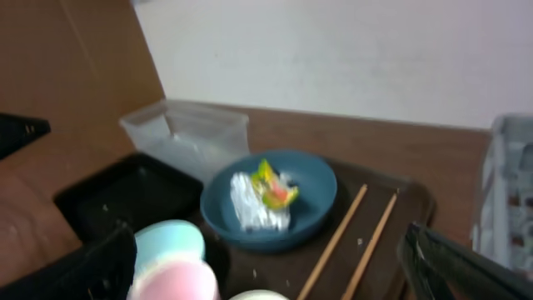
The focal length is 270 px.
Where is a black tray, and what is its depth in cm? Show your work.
Pixel: (139, 192)
Opposite edges: (63, 214), (189, 176)
Span in pixels = √((189 − 63)² + (214 − 176)²) = 132 px
Physical span ≈ 25.1 cm
Distance from the camera = focal length × physical span ÷ span in pixels = 270 × 25.1 ÷ 132 = 51.3 cm
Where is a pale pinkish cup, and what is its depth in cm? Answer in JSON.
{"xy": [181, 280], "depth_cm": 25.5}
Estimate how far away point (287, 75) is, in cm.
71.2
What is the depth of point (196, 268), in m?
0.26
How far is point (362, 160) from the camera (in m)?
0.50
